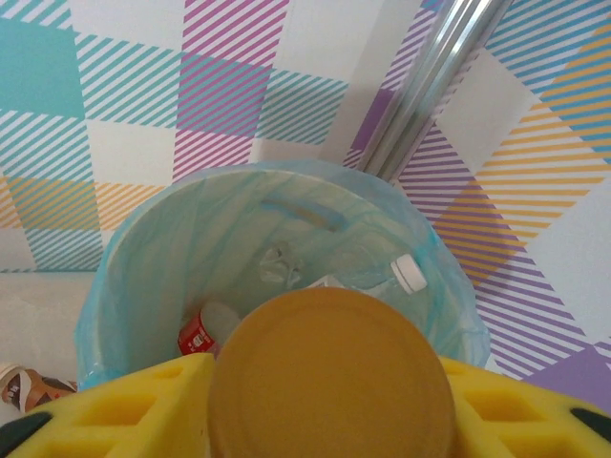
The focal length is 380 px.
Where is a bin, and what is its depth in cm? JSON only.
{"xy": [144, 277], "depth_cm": 26.5}
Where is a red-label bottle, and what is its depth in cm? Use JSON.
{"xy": [199, 332], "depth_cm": 31.0}
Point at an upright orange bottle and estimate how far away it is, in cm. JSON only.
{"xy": [329, 383], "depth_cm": 6.5}
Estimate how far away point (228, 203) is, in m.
0.327
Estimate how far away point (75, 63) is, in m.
0.333
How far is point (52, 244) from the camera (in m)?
0.501
